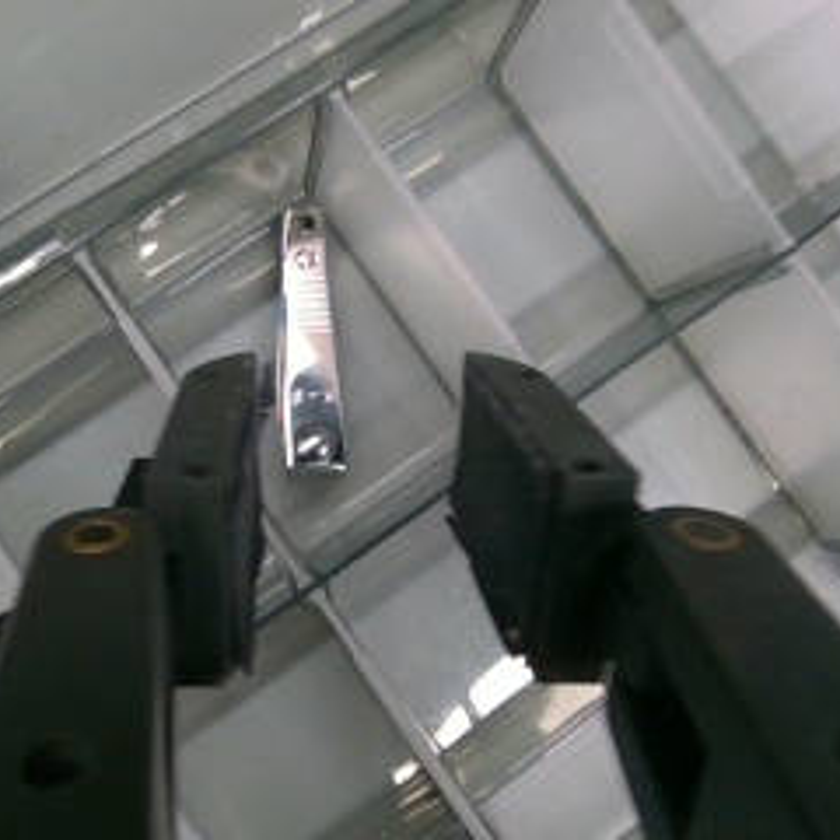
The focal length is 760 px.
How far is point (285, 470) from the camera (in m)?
0.16
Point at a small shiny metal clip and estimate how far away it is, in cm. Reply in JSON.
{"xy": [309, 393], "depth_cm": 15.2}
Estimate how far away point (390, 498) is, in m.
0.16
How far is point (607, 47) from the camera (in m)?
0.13
